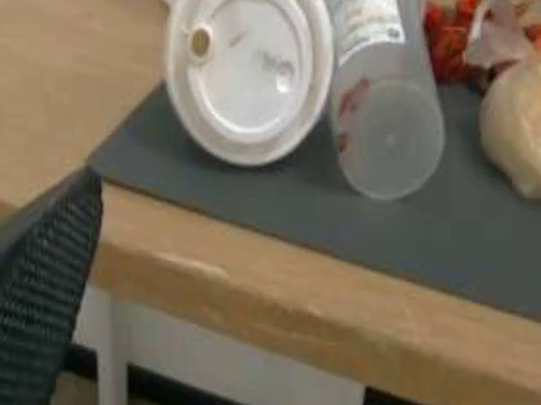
Q1. Compute the norm of the vector from the point at (220,404) to the point at (215,126). In millimetres, please.
A1. It comes to 909 millimeters.

Q2. Which lies at the greater depth: the point at (220,404) or the point at (215,126)?
A2. The point at (220,404), it's more distant.

Q3. How far do you reckon the point at (161,212) is from the point at (269,42) (millimetres)?
A3. Approximately 79 millimeters.

Q4. the depth at the point at (132,119) (millimetres)?
A4. Close to 355 millimeters.

Q5. i need the depth for the point at (438,306)
In millimetres, please.
A5. 271 millimeters or so.

